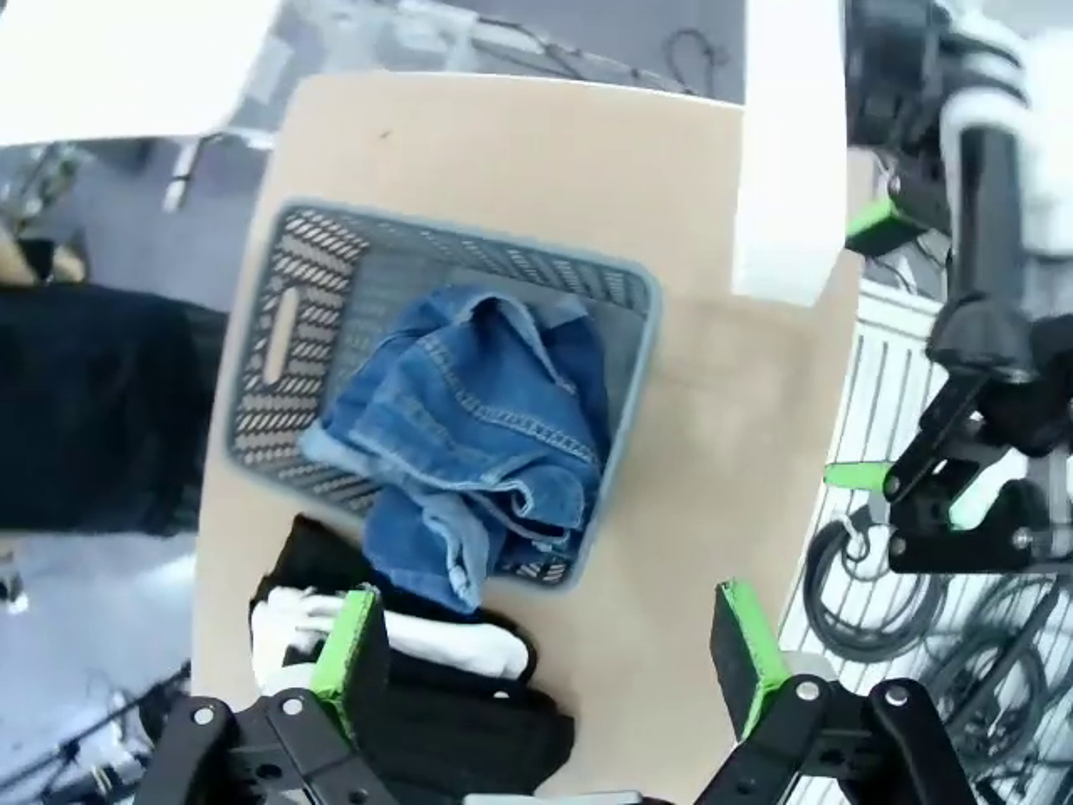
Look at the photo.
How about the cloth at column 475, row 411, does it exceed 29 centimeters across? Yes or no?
no
